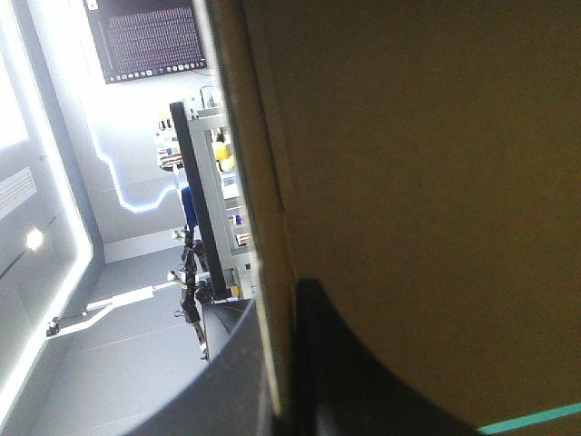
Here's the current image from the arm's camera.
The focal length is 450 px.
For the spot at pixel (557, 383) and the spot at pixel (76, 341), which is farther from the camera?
spot at pixel (76, 341)
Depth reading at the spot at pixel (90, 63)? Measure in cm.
415
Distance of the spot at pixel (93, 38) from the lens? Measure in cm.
406
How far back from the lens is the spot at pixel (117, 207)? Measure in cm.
464
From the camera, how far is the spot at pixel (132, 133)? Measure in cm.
443
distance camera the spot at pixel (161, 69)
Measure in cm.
426
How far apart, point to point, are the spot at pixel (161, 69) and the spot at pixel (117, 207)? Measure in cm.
148
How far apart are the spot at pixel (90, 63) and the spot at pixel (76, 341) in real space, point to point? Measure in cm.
246
